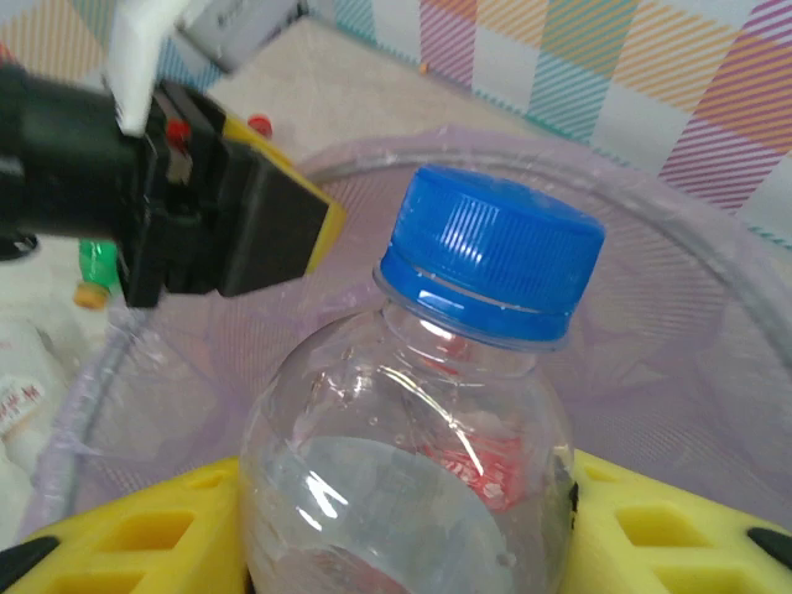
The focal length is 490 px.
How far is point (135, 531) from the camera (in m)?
0.071
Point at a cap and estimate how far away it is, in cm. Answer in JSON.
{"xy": [493, 259], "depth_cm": 7.2}
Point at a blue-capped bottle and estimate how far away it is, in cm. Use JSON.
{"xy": [408, 448], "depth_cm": 7.5}
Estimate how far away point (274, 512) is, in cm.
7.3
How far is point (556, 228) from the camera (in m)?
0.071
